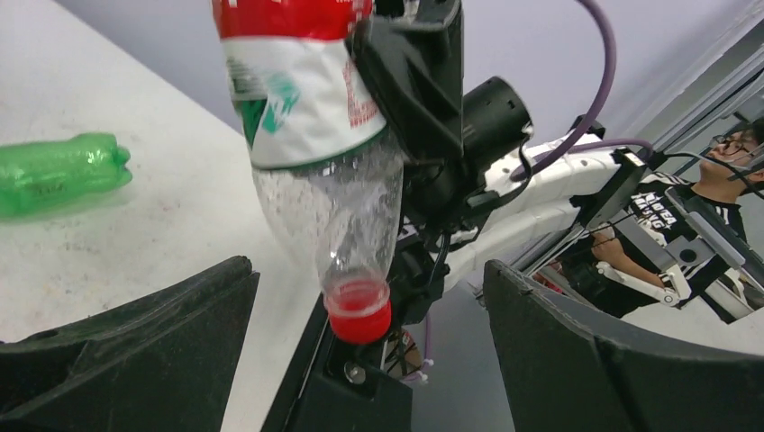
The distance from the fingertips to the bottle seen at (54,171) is 366 mm.
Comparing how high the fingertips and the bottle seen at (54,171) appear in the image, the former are lower.
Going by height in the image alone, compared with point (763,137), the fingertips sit lower.
